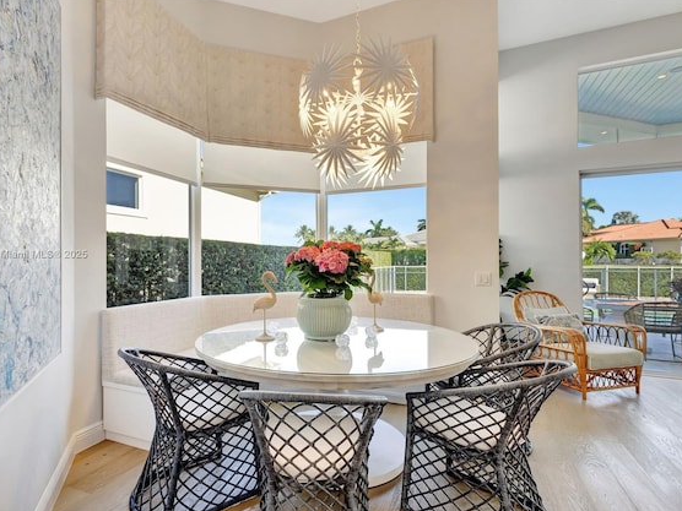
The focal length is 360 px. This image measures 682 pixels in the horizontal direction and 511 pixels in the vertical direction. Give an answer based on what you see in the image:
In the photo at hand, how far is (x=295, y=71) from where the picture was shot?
11.6ft

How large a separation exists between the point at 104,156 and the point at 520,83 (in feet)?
15.6

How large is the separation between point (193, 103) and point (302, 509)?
3.00 meters

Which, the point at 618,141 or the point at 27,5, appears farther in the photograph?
the point at 618,141

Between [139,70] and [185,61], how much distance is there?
512 millimetres

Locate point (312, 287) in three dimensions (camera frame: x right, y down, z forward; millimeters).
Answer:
(-153, 164, 1866)

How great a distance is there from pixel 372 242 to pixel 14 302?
2773 mm

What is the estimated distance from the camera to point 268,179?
11.7 ft

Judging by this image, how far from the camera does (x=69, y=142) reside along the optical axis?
208cm

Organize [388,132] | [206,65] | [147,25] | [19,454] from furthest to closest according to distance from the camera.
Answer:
[206,65], [147,25], [388,132], [19,454]

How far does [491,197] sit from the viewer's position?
3085mm

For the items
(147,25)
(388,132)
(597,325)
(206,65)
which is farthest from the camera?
(597,325)

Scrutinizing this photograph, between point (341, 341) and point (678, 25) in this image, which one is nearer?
point (341, 341)

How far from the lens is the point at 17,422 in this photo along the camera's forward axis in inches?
53.5

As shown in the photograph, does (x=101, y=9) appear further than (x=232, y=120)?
No

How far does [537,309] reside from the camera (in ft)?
12.9

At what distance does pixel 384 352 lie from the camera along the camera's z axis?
168 centimetres

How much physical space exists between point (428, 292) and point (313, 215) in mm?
1390

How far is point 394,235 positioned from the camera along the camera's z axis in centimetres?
351

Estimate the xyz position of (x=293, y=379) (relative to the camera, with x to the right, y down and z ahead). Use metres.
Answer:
(-0.18, 0.47, 1.36)

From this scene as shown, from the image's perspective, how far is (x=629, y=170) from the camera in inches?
167

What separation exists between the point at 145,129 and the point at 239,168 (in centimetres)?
91

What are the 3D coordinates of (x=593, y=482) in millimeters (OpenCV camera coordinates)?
(1341, 1212, 2011)
